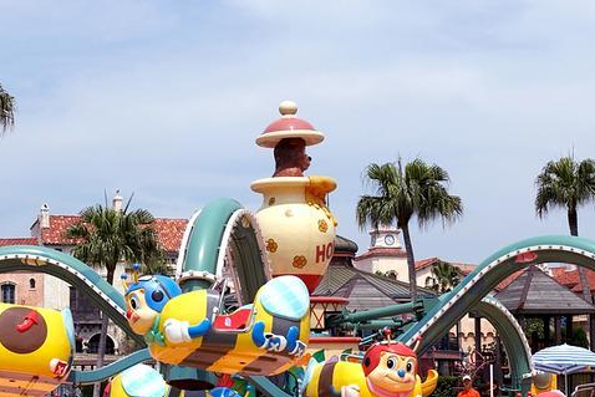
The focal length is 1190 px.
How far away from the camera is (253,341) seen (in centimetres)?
1207

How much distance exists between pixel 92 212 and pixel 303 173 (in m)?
41.9

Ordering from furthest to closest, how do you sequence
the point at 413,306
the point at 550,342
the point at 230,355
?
the point at 550,342
the point at 413,306
the point at 230,355

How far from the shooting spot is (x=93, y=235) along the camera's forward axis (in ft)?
202

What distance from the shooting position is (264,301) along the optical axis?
1220 centimetres

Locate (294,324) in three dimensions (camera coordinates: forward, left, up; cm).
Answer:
(1226, 3, -130)

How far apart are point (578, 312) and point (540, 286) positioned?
2.21 metres

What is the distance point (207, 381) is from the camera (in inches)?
509

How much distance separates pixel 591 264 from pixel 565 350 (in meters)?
14.8

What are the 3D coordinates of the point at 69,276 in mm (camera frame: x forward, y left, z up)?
(18100, 3477, -1193)

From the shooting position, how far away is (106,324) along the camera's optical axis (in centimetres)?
7316

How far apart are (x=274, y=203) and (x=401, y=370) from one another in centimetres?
697

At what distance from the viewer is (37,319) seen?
14.2 metres

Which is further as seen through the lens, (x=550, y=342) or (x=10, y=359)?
(x=550, y=342)

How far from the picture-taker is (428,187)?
177 ft

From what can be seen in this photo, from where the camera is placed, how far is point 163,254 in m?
75.7

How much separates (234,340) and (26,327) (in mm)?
3234

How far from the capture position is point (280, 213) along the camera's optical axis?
20.3 meters

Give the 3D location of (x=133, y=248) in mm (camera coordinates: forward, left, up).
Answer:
(60982, 8375, -2549)

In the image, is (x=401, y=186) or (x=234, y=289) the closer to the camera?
(x=234, y=289)

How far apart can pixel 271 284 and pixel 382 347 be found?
2.52 meters

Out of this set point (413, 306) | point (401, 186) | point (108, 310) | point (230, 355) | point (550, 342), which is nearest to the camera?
point (230, 355)

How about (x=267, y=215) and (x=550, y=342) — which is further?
(x=550, y=342)
